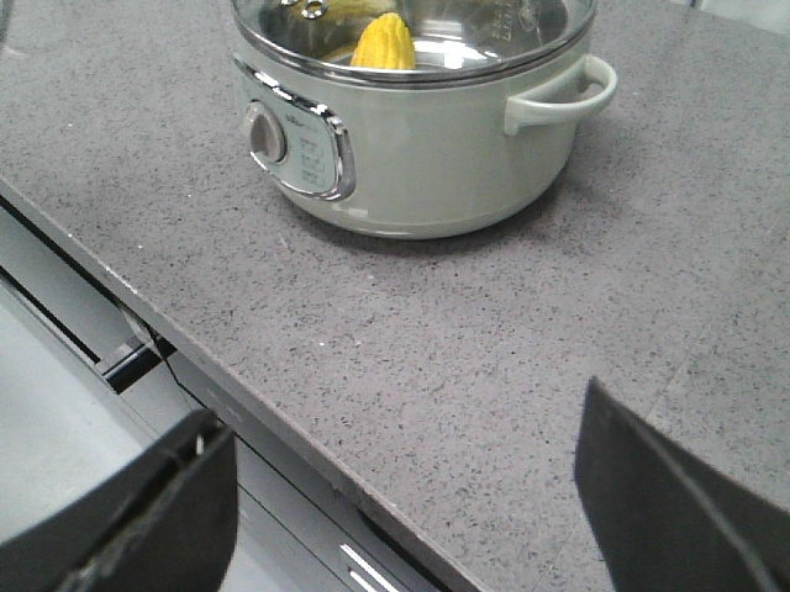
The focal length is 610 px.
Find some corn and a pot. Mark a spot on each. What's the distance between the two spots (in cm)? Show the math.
Corn: pixel (385, 46), depth ≈ 43.9 cm
Pot: pixel (437, 148), depth ≈ 35.4 cm
Offset across the image ≈ 9.7 cm
Depth offset = 43.9 − 35.4 = 8.5 cm
Straight-line distance = √(offset across the image² + depth offset²) = √(9.7² + 8.5²) = 12.9 cm
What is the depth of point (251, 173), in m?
0.493
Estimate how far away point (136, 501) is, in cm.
8.1
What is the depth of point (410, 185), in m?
0.373
